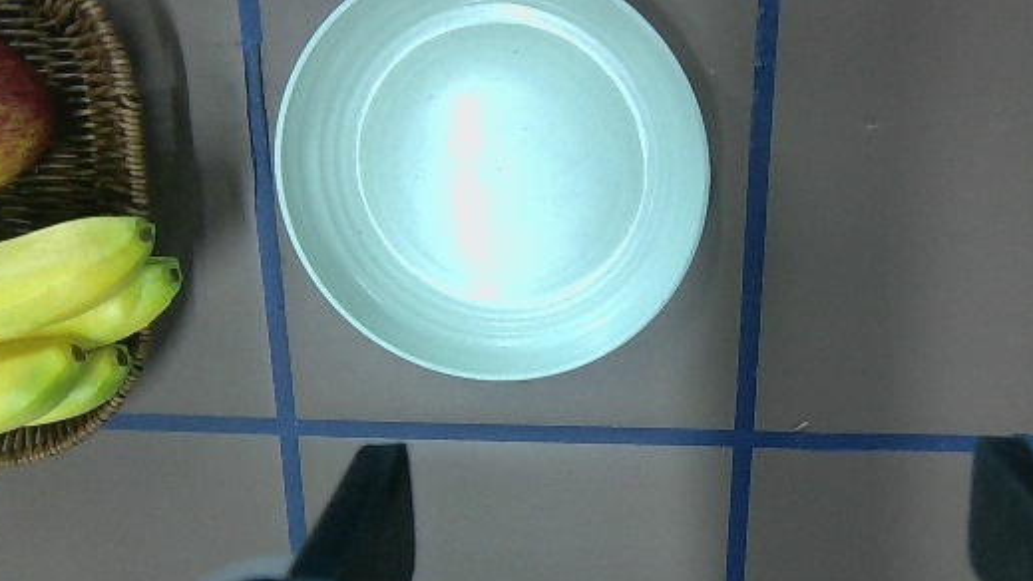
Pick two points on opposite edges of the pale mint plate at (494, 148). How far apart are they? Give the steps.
Real size ≈ 19.6 cm
Edges: (275, 166), (707, 166)
Apparent size = 707 - 275 = 432 px
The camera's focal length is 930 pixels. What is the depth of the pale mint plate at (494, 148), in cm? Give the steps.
Distance from the camera = focal length × real size / apparent size = 930 × 19.6 / 432 = 42.2 cm
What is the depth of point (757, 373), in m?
0.47
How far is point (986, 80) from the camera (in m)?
0.42
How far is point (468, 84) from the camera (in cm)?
42.7
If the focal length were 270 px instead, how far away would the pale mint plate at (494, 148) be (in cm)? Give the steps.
Distance from the camera = focal length × real size / apparent size = 270 × 19.6 / 432 = 12.2 cm
